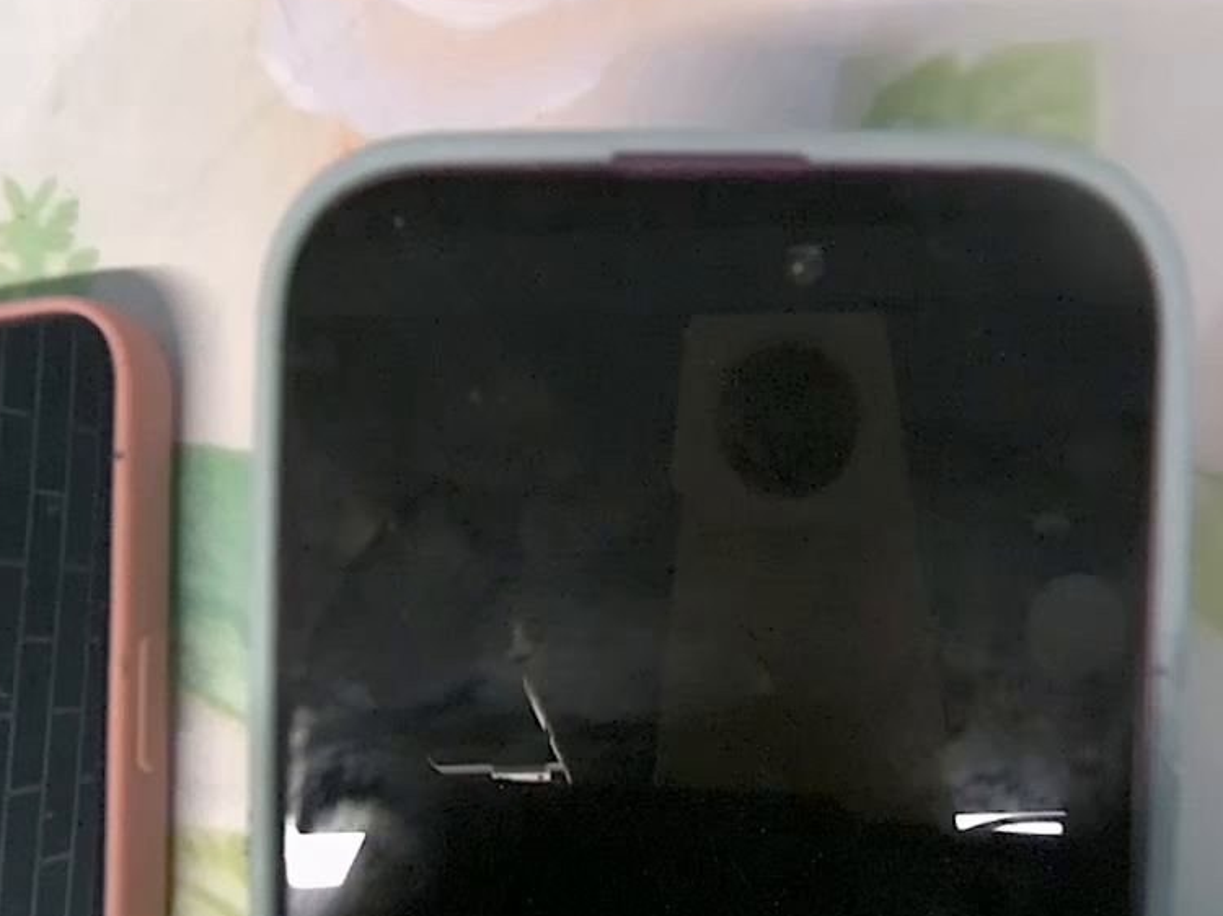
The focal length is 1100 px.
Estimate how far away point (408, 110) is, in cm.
17.4
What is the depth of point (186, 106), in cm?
18.3
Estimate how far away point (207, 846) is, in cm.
15.9
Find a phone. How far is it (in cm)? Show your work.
Pixel: (711, 761)
Opposite edges: (255, 760), (1170, 760)
Size in the image = 1170 - 255 = 915 px
Physical size ≈ 6.9 cm
Depth = focal length × physical size / size in the image = 1100 × 6.9 / 915 = 8.3 cm
